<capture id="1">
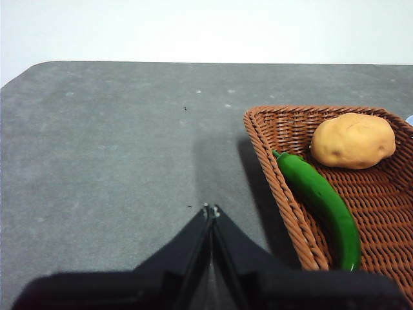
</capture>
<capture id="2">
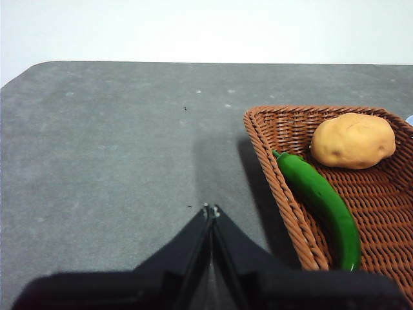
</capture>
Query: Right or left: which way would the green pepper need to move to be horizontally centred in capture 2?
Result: left
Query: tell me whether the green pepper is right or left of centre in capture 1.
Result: right
